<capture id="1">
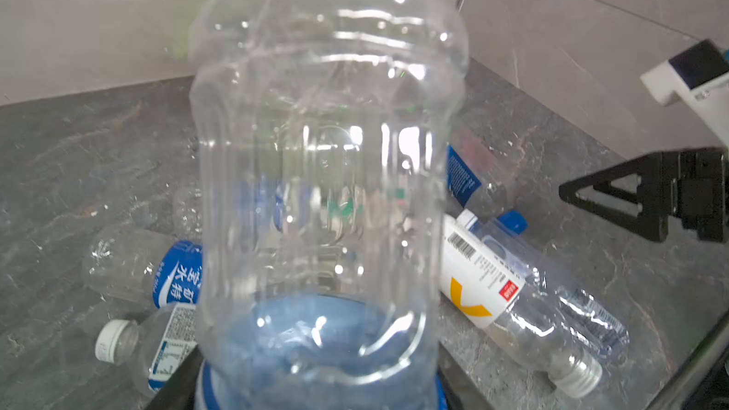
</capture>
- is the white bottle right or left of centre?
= right
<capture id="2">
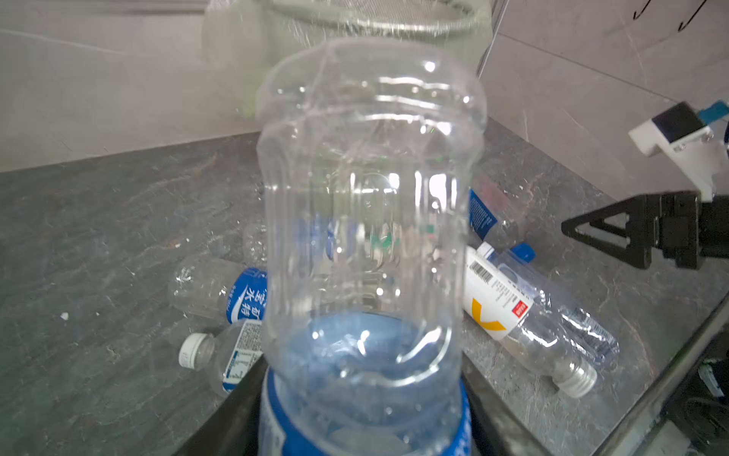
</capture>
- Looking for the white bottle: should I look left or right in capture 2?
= right
